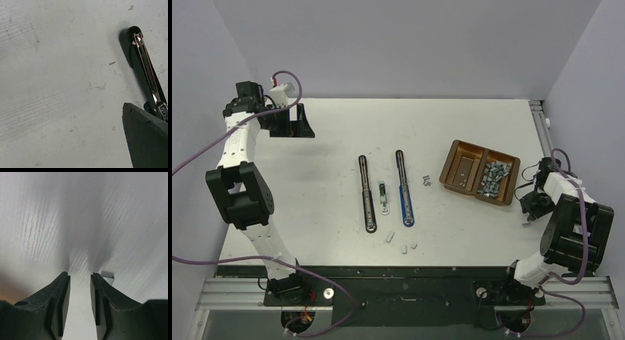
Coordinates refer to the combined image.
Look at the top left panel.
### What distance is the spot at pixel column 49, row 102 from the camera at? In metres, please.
About 0.313m

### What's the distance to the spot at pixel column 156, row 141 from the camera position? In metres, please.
About 0.097m

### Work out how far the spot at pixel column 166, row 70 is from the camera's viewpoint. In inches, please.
About 15.7in

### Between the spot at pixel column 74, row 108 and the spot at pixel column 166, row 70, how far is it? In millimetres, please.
About 188mm

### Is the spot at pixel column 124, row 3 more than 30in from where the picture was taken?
No

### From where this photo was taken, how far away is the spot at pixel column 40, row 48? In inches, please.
About 11.6in

